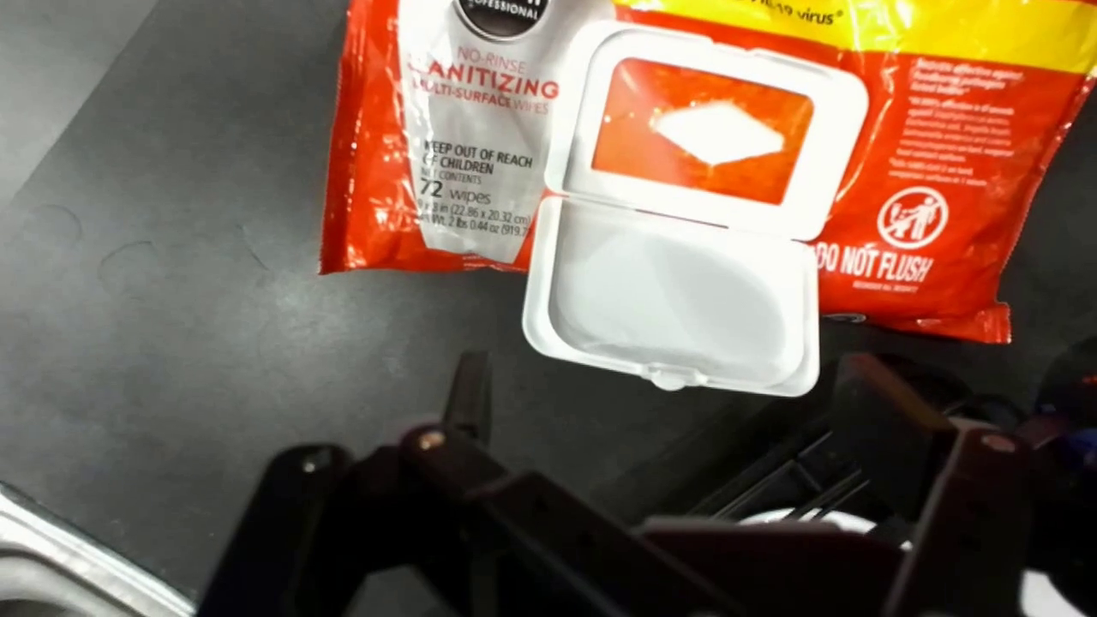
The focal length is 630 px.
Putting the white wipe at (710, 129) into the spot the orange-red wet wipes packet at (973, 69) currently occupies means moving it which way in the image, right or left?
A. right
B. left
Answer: A. right
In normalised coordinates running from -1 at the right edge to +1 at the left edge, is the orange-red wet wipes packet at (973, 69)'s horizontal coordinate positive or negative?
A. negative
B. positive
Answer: A. negative
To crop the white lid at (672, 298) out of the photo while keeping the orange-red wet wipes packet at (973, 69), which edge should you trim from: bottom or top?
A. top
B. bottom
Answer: B. bottom
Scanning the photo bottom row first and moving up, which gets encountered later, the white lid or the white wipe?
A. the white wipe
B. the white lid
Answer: A. the white wipe
